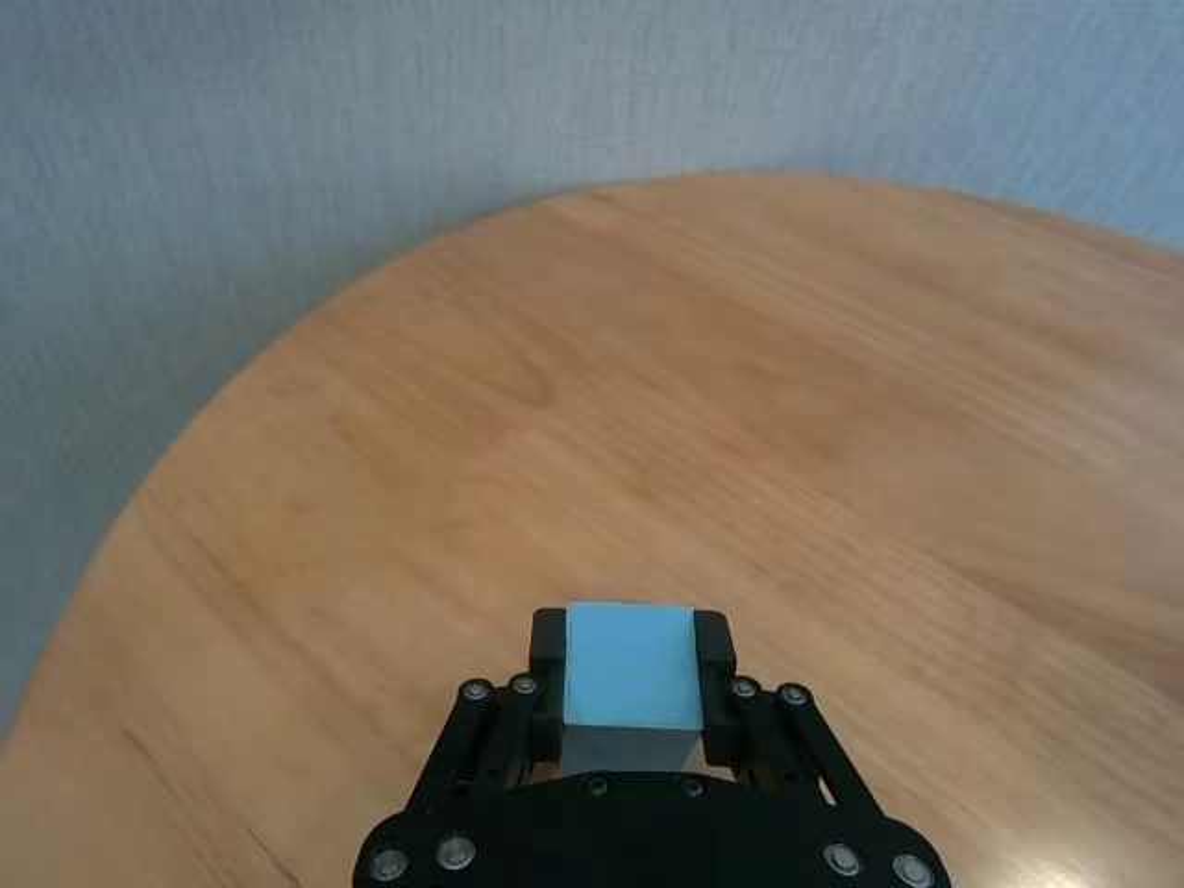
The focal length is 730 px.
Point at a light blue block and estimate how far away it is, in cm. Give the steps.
Pixel: (631, 694)
Edge pixels: (565, 688), (698, 688)
Span in pixels = 698 - 565 = 133 px
Real span ≈ 2.8 cm
Distance from the camera = focal length * real span / span in pixels = 730 * 2.8 / 133 = 15.4 cm
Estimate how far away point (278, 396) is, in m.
0.26
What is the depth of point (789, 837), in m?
0.11
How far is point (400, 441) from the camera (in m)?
0.25
